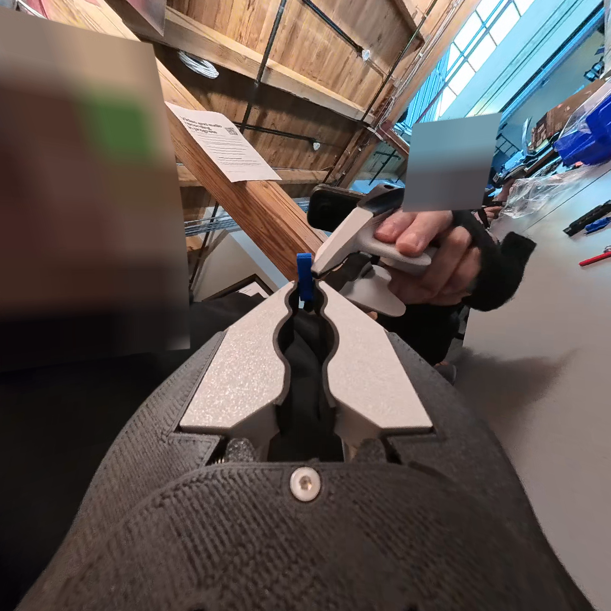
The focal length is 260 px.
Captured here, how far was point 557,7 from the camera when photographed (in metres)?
4.030

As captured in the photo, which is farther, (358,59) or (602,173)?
(358,59)

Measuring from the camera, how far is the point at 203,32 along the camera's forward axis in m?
2.039

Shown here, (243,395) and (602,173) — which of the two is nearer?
(243,395)

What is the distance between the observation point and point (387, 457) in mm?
60

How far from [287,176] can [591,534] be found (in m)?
4.835

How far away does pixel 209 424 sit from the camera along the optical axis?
0.210ft

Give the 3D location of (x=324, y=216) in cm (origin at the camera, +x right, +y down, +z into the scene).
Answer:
(2.0, -9.4, 27.3)

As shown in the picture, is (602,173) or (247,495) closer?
(247,495)

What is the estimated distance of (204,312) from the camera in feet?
1.189

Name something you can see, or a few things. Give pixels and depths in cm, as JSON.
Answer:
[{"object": "plastic bag", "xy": [545, 191], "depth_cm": 66.9}, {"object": "grey tabletop", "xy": [545, 314], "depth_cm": 25.5}]

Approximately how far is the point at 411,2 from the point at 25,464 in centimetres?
524.5

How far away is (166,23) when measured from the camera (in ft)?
5.835

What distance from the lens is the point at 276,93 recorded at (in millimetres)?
3161

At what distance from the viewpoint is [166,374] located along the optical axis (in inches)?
10.62

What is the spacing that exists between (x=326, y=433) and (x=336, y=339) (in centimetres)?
21.8

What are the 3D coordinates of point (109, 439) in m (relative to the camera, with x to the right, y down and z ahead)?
(-0.163, 0.112, 0.213)

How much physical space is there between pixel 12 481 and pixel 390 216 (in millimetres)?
322
